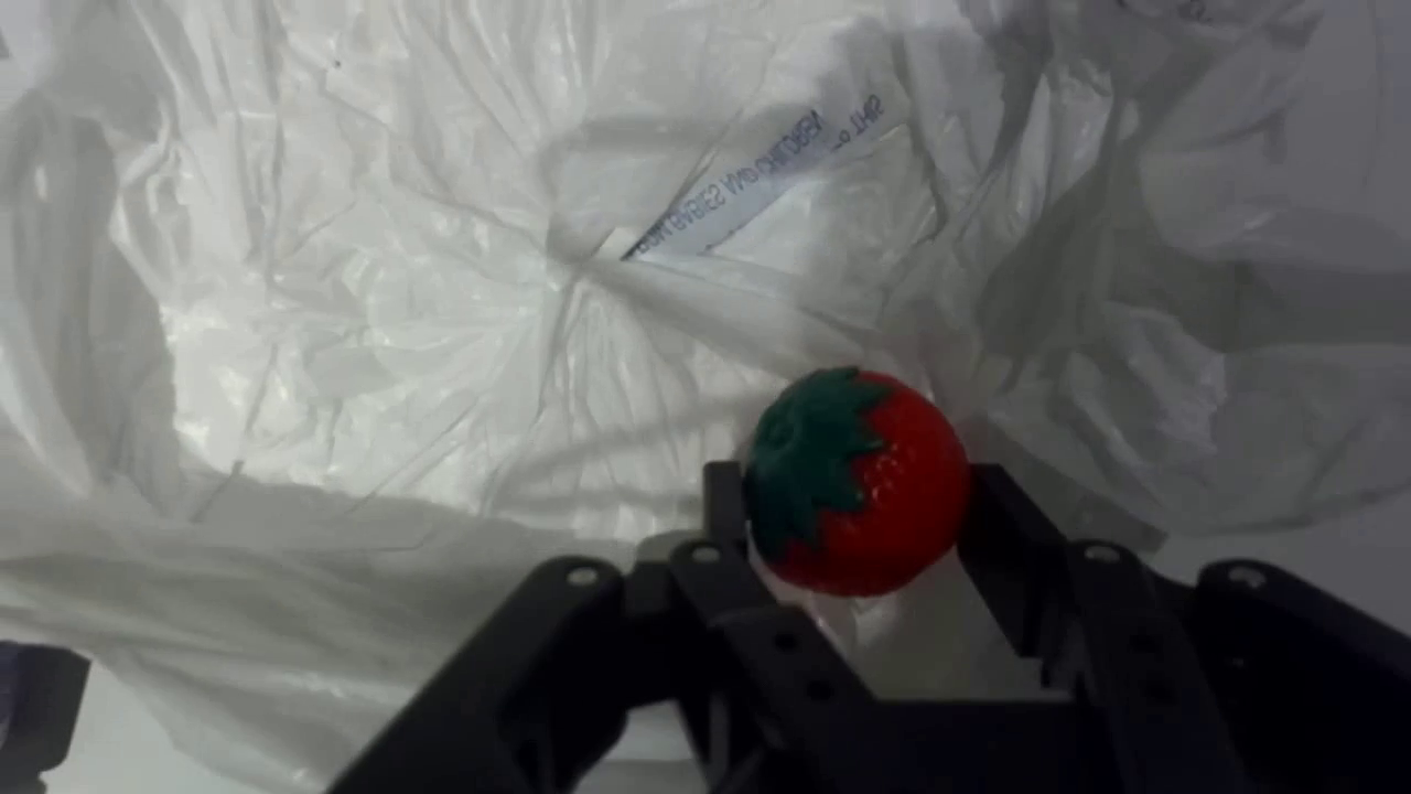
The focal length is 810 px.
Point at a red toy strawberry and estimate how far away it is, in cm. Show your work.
Pixel: (865, 495)
Edge pixels: (834, 594), (878, 373)
Span in the image = sqrt((878 - 834)^2 + (594 - 373)^2) = 225 px
Real span ≈ 4.4 cm
Depth = focal length * real span / span in the image = 810 * 4.4 / 225 = 15.8 cm
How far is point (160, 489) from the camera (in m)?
0.201
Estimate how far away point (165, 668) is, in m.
0.158
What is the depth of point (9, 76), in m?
0.165
